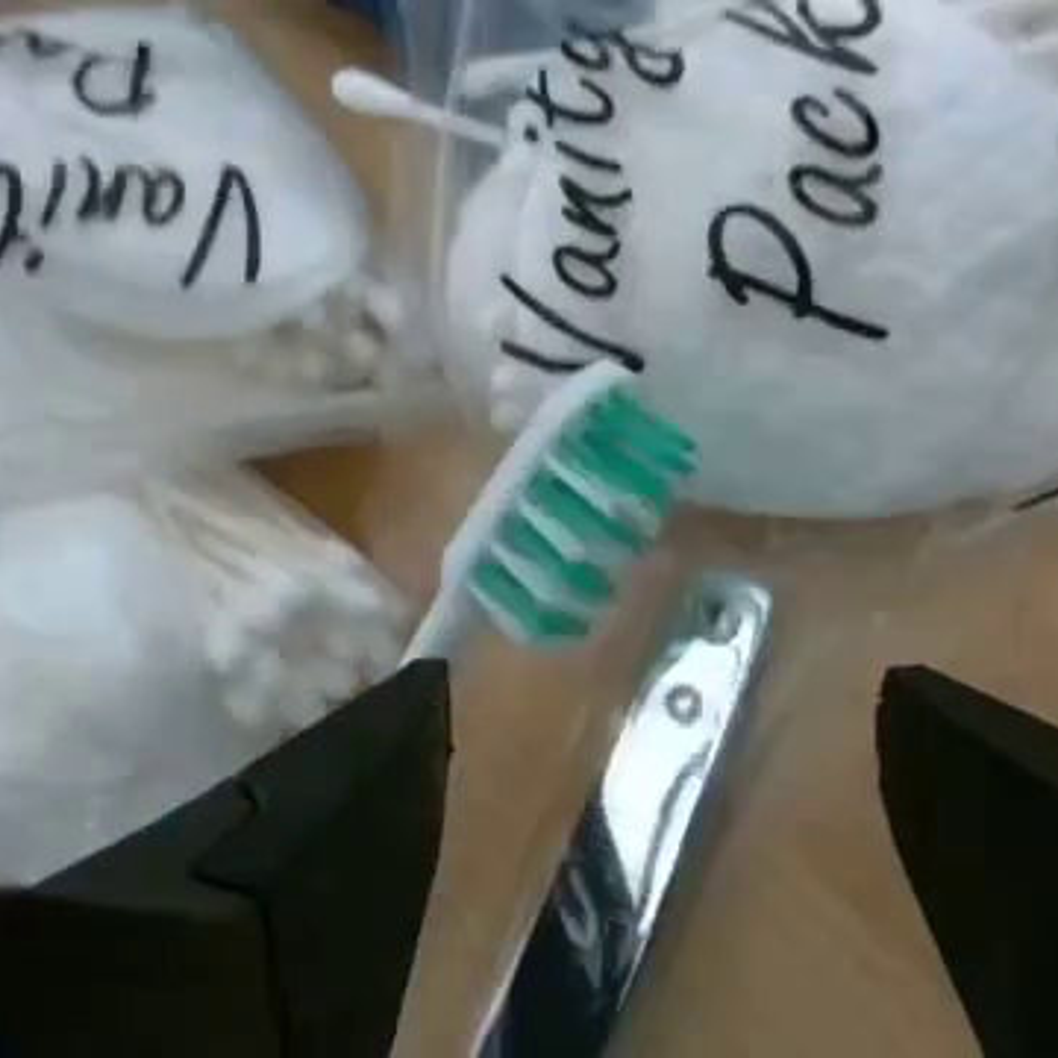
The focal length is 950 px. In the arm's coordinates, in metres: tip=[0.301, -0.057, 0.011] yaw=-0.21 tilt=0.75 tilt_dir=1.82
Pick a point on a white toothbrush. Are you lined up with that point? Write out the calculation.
White toothbrush: pixel (559, 533)
Where the gripper would land, going straight down: (685, 704)
Error right in the picture ≈ -0.004 m
Error up in the picture ≈ 0.014 m
Picture right, in the arm's axes = (cos(yaw), sin(yaw)) = (cos(-0.21), sin(-0.21)) = (0.978, -0.208)
Picture up, in the arm's axes = (-sin(yaw), cos(yaw)) = (0.208, 0.978)
Move = error right × picture right + error up × picture up = -0.004 × (0.978, -0.208) + 0.014 × (0.208, 0.978) = (-0.001, 0.015) m
Goal = tip + move = (0.301, -0.057) + (-0.001, 0.015) = (0.300, -0.042) m
Length of the move = √((-0.001)² + 0.015²) = 0.015 m
Lined up (within 0.02 m)? 0.015 < 0.02, so yes
